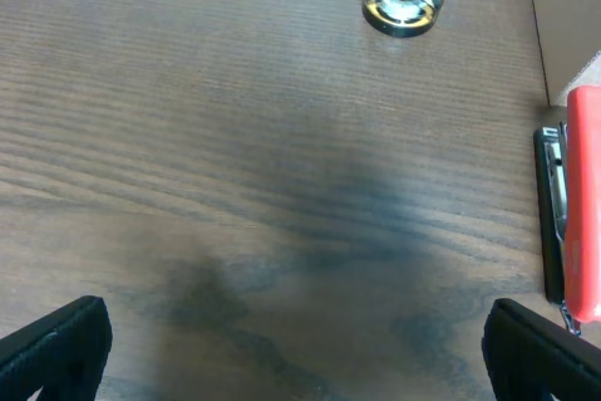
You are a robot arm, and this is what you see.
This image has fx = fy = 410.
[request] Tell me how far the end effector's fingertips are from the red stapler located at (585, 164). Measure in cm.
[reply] 14.3 cm
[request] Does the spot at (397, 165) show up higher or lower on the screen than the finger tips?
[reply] higher
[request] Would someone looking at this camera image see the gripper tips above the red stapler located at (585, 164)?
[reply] no
